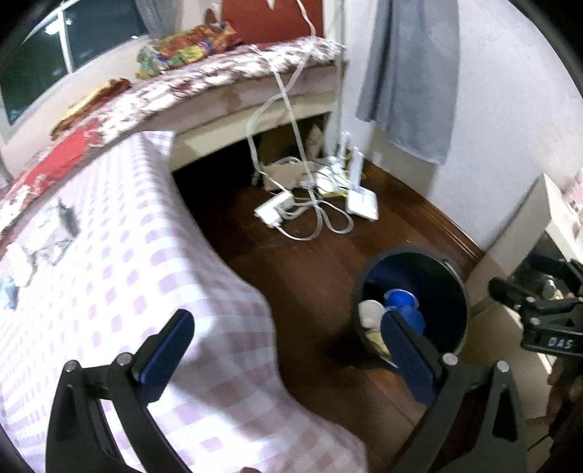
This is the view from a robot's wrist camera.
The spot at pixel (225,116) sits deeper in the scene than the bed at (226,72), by 11cm.
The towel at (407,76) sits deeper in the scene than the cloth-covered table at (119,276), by 18cm.
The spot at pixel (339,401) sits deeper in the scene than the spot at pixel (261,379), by 29cm.
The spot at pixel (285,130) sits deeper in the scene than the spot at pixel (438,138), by 52cm.
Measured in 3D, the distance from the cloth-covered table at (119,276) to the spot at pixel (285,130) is 95cm.
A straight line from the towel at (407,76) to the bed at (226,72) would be 46cm long.
